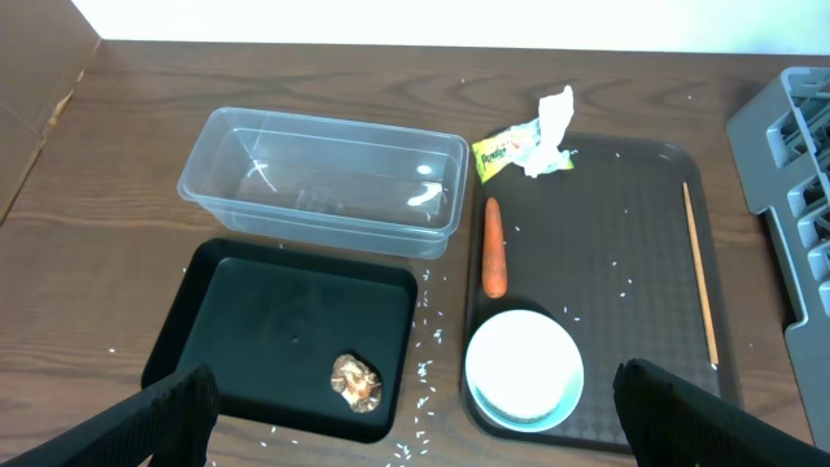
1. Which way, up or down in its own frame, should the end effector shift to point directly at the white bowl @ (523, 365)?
down
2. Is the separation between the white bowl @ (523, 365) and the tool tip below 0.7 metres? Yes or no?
yes
